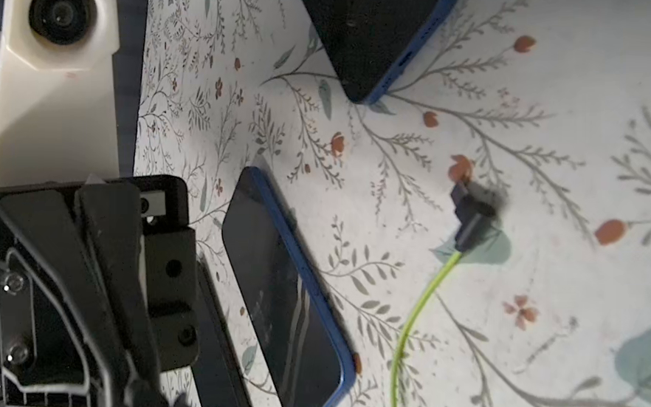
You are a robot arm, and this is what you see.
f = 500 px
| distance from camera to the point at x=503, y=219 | 8 inches |
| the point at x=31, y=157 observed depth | 6 inches |
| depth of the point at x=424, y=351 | 9 inches |
